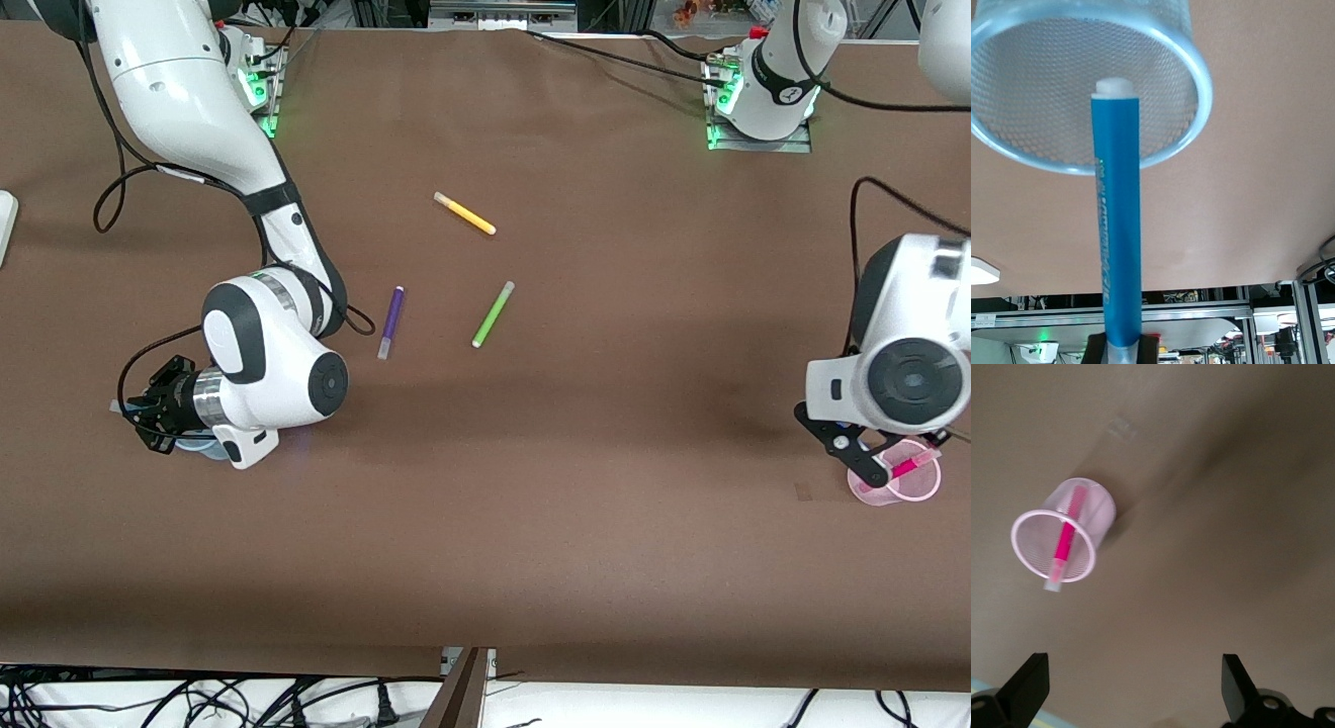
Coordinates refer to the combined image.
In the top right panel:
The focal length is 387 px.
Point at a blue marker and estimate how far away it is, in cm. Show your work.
Pixel: (1117, 227)
Opposite edges: (1100, 249), (1141, 248)
Span in pixels = √((1141 − 1100)² + (249 − 248)²) = 41 px
True span ≈ 1.4 cm
Distance = focal length × true span ÷ span in pixels = 387 × 1.4 ÷ 41 = 13.2 cm
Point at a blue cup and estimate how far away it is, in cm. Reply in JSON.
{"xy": [1079, 73], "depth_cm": 18.6}
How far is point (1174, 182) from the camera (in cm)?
40.2
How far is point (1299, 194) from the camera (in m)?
0.451
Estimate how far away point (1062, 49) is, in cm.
18.2
